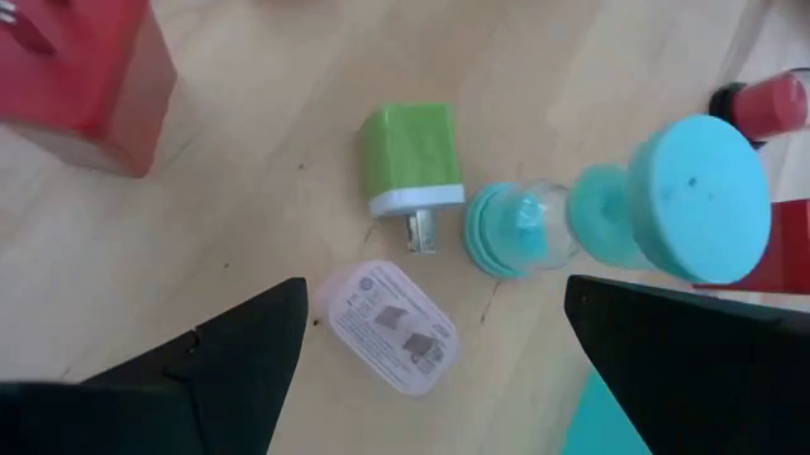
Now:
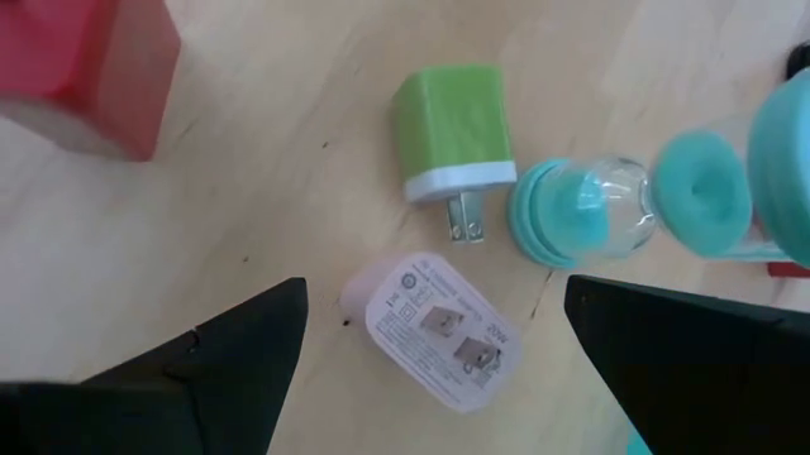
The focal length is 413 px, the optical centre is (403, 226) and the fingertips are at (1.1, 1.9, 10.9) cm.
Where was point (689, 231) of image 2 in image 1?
[597, 247]
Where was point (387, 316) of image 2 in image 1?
[348, 313]
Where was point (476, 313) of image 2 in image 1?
[423, 312]
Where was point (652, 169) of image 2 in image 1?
[568, 195]
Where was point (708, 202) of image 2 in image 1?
[615, 222]
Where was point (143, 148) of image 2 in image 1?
[141, 166]
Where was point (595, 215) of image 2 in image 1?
[533, 232]
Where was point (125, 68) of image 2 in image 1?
[133, 102]
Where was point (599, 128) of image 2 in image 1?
[543, 155]
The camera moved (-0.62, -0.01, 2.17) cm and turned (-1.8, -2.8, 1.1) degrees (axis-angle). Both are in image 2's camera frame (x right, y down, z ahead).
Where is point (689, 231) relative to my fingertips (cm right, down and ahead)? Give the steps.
In image 1: (597, 247)
Lens distortion: small
Corrected for the turn = (597, 247) rotated by (1.8, 2.8, -1.1) degrees = (622, 230)
Parallax in x = 622 - 689 = -67 px
Pixels from centre = 622 - 403 = 219 px
Depth = (focal length · move right - pixels from centre · move ahead) / parallax = (413 · (-0.62) - 219 · 2.17) / (-67) = (-256.06 - 475.23) / (-67) = -731.29 / (-67) = 10.9 cm
Right of the camera = (x - centre x) · depth / focal length = (689 - 403) · 10.9 / 413 = 7.5 cm
Down from the camera = (y - centre y) · depth / focal length = (231 - 226) · 10.9 / 413 = 0.1 cm
From the fingertips = (right, down, depth) - fingertips = (7.5, 0.1, 10.9) - (1.1, 1.9, 10.9) = (6.4, -1.8, 0.0) cm
Between the fingers? no
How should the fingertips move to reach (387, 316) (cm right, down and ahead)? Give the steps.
In image 1: (348, 313)
Lens distortion: small
Corrected for the turn = (348, 313) rotated by (1.8, 2.8, -1.1) degrees = (370, 300)
Parallax in x = 370 - 387 = -17 px
Pixels from centre = 370 - 403 = -33 px
Depth = (focal length · move right - pixels from centre · move ahead) / parallax = (413 · (-0.62) - (-33) · 2.17) / (-17) = (-256.06 - (-71.61)) / (-17) = -184.45 / (-17) = 10.8 cm
Right of the camera = (x - centre x) · depth / focal length = (387 - 403) · 10.8 / 413 = -0.4 cm
Down from the camera = (y - centre y) · depth / focal length = (316 - 226) · 10.8 / 413 = 2.4 cm
From the fingertips = (right, down, depth) - fingertips = (-0.4, 2.4, 10.8) - (1.1, 1.9, 10.9) = (-1.5, 0.5, -0.1) cm
Between the fingers? yes
